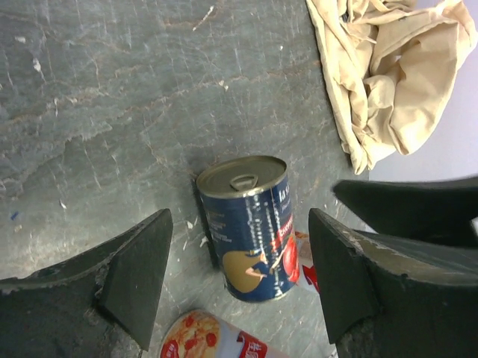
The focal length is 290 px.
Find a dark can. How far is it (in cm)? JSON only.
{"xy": [244, 190], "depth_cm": 20.9}
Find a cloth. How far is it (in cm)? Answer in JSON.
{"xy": [392, 57], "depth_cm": 45.5}
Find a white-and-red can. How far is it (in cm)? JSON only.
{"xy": [199, 335], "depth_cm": 23.1}
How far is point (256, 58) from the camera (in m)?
0.296
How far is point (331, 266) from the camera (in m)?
0.111
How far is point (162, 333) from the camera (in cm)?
24.0
